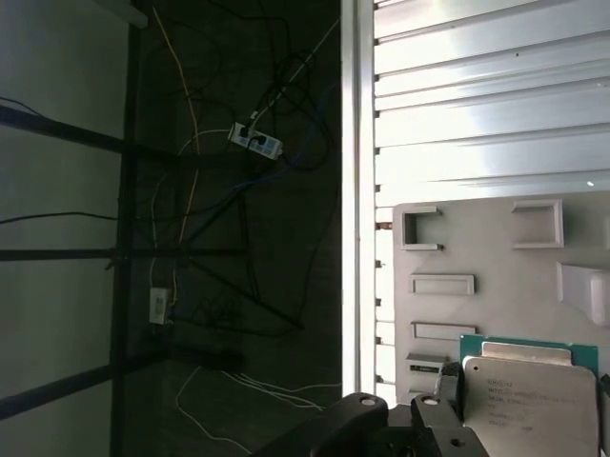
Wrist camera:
Prompt: How far would I have to move to get from the cpu at (529, 405) to pixel (192, 425) in a straight line? (Unit: inches) A rough figure will do.
Response: 56 in.

Prompt: How far would I have to move to get from pixel (587, 193) to pixel (128, 384) in a straight line? (Unit: inches) A rough figure will do.
Response: 62 in.

Prompt: How far would I have to move to get from pixel (180, 259) to pixel (459, 143) in a straight line? (Unit: inches) A rough figure will do.
Response: 47 in.

Prompt: How far would I have to move to get from pixel (311, 288) to pixel (317, 168) in a straight line? (Unit: inches) A rough figure will do.
Response: 15 in.

Prompt: Tell me the depth offset from pixel (587, 193) to pixel (317, 168). (Unit: inches) A rough figure will do.
Response: 35 in.

Prompt: Camera-to-cpu at (529, 405) range? (Unit: inches) A rough figure will do.
Response: 5 in.

